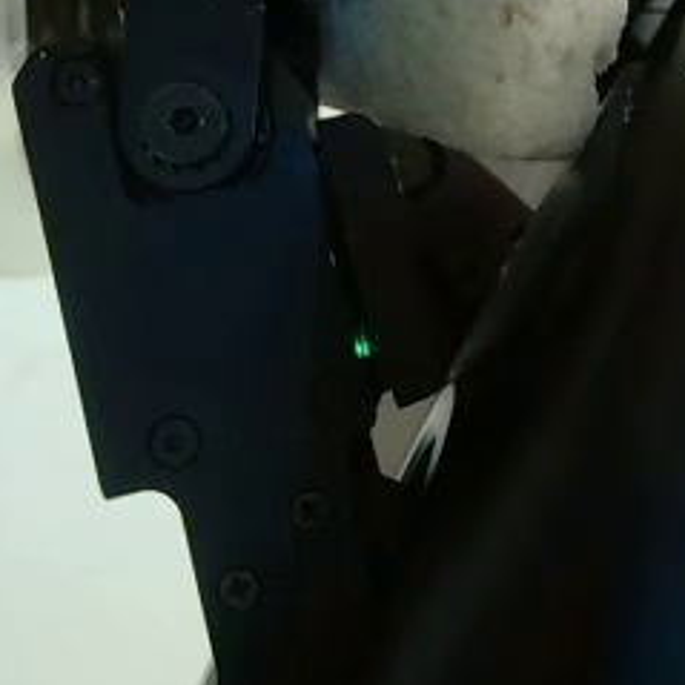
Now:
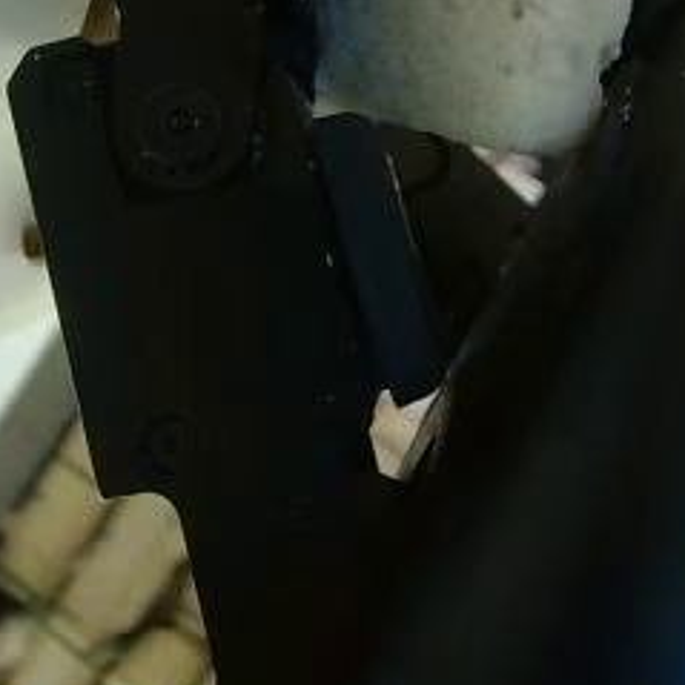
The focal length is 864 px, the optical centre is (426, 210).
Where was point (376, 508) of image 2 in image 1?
on the gripper
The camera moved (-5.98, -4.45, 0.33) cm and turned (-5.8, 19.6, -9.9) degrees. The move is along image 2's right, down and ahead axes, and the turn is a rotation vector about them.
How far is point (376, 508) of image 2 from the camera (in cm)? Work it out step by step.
In image 1: it moves with the camera, so can't triangulate
Depth: about 7.3 cm
